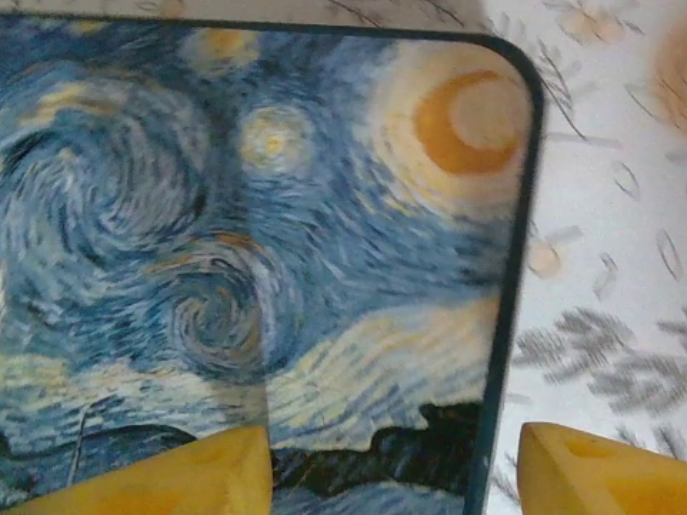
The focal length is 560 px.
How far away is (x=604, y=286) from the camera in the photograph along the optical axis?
0.504 ft

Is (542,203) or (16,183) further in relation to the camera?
(542,203)

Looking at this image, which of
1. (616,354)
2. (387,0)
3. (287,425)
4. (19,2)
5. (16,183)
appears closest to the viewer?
(287,425)

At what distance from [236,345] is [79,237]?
4.1cm

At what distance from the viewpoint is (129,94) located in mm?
117

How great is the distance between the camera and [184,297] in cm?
10.5

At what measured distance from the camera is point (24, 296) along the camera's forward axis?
4.52 inches

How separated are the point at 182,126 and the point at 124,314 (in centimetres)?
3.8

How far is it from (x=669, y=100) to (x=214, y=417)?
0.15m

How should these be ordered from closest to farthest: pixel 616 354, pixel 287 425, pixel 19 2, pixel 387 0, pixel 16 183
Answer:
pixel 287 425 < pixel 16 183 < pixel 616 354 < pixel 387 0 < pixel 19 2

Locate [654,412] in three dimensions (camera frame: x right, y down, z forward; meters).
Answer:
(0.084, 0.042, 0.144)

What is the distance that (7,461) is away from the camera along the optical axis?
0.11 metres

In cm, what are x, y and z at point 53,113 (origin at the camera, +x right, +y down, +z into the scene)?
(-6.2, -3.1, 12.3)

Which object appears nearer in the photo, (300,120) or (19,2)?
(300,120)

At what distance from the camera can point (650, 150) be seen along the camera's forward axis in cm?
15.6

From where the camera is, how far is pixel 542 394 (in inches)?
6.06

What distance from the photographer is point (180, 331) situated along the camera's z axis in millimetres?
104

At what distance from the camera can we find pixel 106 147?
0.12m

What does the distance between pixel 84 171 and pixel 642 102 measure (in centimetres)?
15.1

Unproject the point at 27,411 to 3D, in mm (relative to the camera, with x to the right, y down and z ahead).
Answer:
(-59, 29, 109)

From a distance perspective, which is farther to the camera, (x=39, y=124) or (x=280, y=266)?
(x=39, y=124)

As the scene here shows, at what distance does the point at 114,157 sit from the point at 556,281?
4.69 inches

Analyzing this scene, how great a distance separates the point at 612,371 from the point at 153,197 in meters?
0.12
